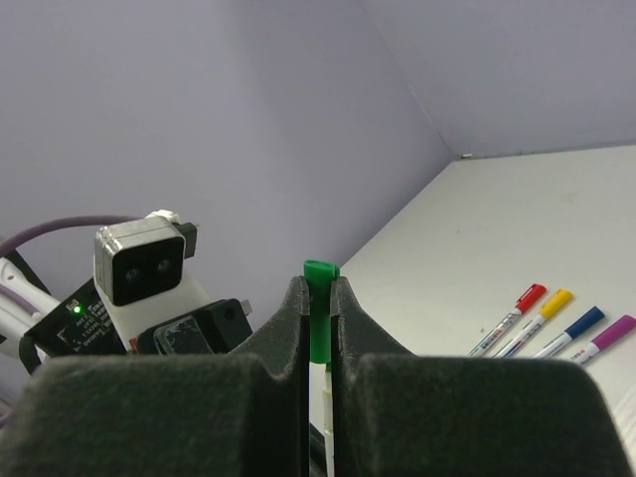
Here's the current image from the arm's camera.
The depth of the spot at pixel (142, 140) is 71.7cm.
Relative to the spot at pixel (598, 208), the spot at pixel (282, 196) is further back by 32.7cm.
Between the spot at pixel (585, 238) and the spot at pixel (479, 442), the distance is 54.2cm.
